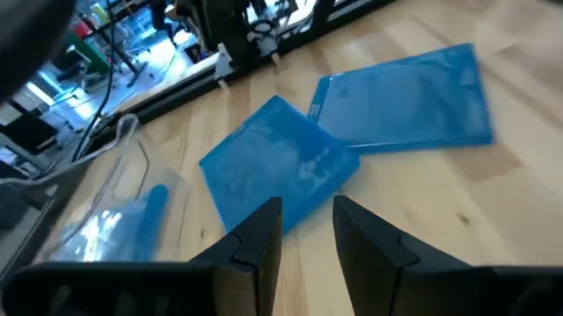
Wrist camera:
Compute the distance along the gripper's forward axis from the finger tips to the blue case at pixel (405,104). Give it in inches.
The blue case at pixel (405,104) is 7.4 inches ahead.
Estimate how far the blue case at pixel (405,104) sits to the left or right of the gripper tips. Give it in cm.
11.0 centimeters right to line up with the blue case at pixel (405,104).
